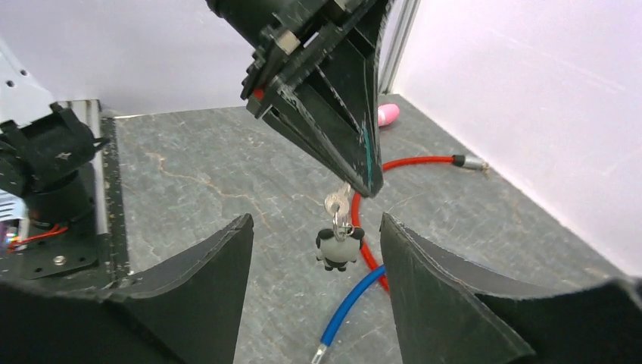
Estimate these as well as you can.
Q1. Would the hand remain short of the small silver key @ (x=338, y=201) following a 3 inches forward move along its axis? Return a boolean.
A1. false

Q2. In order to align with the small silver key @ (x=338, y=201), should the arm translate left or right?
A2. right

